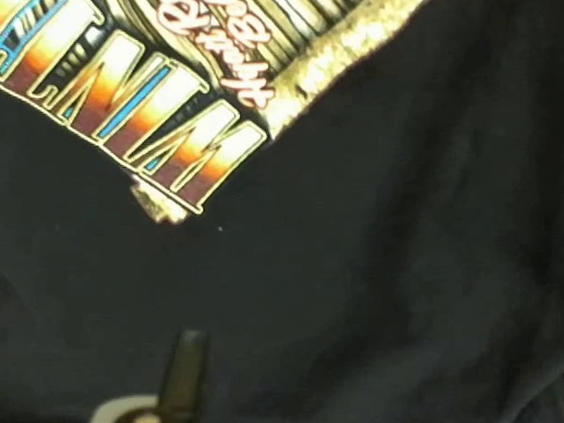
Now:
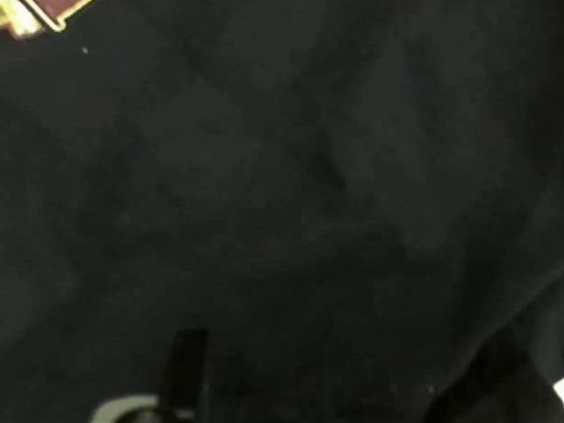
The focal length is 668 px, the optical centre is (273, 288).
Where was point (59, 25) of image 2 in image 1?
[199, 210]
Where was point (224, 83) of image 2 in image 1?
[319, 239]
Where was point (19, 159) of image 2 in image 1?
[197, 298]
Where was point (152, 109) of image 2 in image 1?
[275, 260]
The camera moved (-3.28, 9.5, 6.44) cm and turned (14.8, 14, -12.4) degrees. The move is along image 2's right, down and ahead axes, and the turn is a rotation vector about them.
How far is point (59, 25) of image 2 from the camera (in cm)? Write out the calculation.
In image 1: (199, 210)
Lens distortion: small
With the camera's turn undone = (199, 210) rotated by (-14.8, -14, 12.4) degrees = (27, 350)
Shift in y = 350 - 25 = 325 px
Pixels from centre = 350 - 288 = 62 px
Depth = (focal length * move down - pixels from centre * move ahead) / shift = (668 * 9.5 - 62 * 6.44) / 325 = (6346 - 399.28) / 325 = 5946.72 / 325 = 18.3 cm
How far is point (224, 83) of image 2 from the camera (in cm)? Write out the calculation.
In image 1: (319, 239)
Lens distortion: small
With the camera's turn undone = (319, 239) rotated by (-14.8, -14, 12.4) degrees = (145, 406)
Shift in y = 406 - 83 = 323 px
Pixels from centre = 406 - 288 = 118 px
Depth = (focal length * move down - pixels from centre * move ahead) / shift = (668 * 9.5 - 118 * 6.44) / 323 = (6346 - 759.92) / 323 = 5586.08 / 323 = 17.3 cm
